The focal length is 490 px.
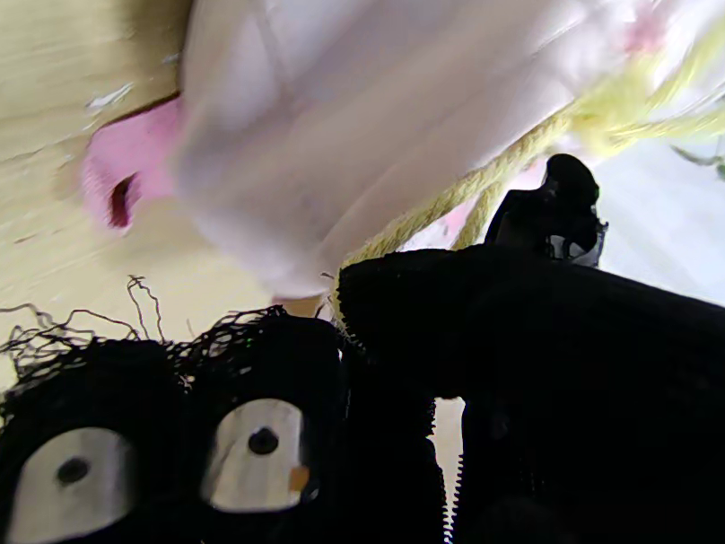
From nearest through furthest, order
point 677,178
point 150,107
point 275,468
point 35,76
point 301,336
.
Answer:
point 275,468, point 301,336, point 35,76, point 150,107, point 677,178

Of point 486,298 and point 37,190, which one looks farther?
point 37,190

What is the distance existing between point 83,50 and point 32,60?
0.014m

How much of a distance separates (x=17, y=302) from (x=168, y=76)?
0.483ft

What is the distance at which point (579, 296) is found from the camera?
2.92 inches

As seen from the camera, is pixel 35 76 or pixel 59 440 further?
pixel 35 76

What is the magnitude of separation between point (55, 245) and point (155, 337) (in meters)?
0.188

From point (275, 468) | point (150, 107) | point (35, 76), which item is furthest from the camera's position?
point (150, 107)

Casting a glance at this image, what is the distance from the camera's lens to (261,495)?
0.235ft

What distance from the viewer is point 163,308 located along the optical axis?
351 millimetres

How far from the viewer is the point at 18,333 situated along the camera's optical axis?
10.51 inches

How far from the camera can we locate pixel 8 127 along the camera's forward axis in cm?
15.1

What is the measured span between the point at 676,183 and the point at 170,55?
81.0cm

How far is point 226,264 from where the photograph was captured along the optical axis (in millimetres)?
348

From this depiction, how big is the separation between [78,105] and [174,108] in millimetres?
31

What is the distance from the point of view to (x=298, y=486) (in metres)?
0.073

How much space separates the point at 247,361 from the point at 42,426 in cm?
3.2

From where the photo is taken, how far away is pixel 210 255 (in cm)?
32.1

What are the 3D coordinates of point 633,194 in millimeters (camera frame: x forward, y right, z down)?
(704, 397, -114)

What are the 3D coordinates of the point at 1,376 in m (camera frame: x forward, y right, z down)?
(0.297, -0.215, 0.062)

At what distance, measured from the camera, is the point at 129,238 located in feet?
0.811

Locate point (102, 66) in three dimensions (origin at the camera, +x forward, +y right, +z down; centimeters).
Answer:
(15.1, -8.1, -6.4)

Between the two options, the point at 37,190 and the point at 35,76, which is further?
the point at 37,190
